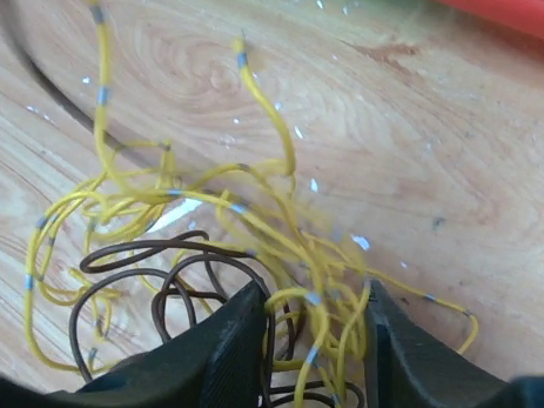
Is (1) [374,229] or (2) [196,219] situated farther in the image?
(2) [196,219]

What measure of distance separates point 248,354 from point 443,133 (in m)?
0.10

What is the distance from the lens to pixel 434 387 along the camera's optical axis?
2.64 inches

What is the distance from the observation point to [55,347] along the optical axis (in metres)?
0.18

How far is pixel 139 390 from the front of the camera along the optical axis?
0.07 meters

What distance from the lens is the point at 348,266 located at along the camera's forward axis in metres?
0.16

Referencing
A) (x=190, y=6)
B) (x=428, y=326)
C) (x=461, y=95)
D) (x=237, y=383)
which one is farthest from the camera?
(x=190, y=6)

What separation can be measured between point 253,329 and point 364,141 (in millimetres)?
89

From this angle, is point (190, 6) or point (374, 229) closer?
point (374, 229)

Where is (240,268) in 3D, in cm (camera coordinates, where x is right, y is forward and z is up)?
(-1.0, 17.1, -2.2)

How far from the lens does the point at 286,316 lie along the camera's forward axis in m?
0.16

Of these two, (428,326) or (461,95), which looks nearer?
(428,326)

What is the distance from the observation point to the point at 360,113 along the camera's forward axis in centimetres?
17.9

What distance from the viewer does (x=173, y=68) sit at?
0.686 feet

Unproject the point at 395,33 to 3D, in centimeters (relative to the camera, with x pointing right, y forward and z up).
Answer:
(4.6, 18.5, 6.3)

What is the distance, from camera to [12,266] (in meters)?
0.20

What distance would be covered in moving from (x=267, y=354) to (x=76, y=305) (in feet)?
0.29

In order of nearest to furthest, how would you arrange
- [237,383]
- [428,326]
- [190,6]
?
[237,383] < [428,326] < [190,6]

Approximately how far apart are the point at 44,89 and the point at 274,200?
0.12 metres

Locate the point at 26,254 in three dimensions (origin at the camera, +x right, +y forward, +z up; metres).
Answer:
(-0.091, 0.201, -0.019)

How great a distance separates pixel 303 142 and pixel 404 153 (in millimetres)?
36

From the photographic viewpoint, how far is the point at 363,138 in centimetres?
17.5

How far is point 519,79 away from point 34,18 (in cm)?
20.6
